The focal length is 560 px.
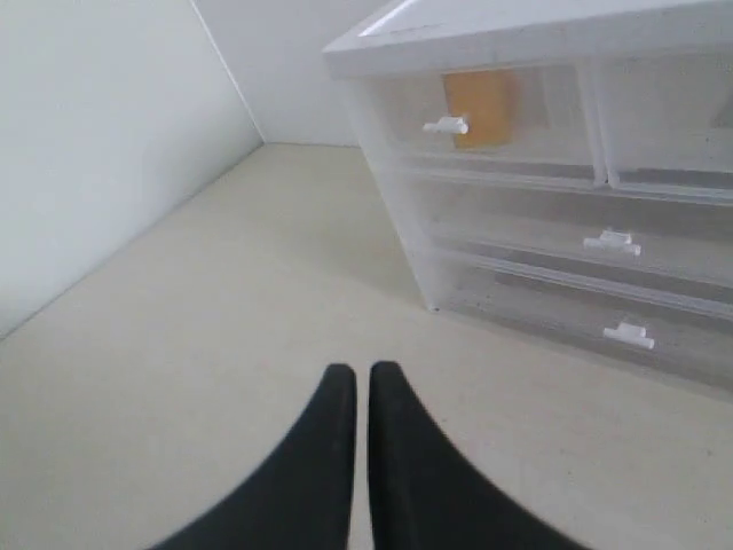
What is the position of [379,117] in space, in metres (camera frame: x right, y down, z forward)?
(0.010, -0.090, 0.378)

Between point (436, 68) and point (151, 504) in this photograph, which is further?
point (151, 504)

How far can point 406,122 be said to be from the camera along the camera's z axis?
367 mm

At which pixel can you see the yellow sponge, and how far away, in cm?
(480,109), 32.2 cm

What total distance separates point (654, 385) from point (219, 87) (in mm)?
813

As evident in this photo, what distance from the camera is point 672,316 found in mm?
326

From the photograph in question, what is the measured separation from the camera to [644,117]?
0.866 ft

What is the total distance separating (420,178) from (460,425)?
0.173 meters

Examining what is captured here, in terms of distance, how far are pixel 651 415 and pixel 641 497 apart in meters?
0.054

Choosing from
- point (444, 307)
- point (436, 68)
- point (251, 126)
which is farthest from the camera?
point (251, 126)

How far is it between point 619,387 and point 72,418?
1.659ft

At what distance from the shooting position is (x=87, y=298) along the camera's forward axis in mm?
791

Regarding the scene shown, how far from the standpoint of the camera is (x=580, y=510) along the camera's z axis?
0.316 m

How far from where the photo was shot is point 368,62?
0.347 m

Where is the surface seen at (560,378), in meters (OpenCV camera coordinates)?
(0.135, 0.087, 0.389)

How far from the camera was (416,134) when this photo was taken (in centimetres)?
37.0

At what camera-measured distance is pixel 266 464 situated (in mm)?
78

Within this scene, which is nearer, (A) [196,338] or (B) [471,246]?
(B) [471,246]
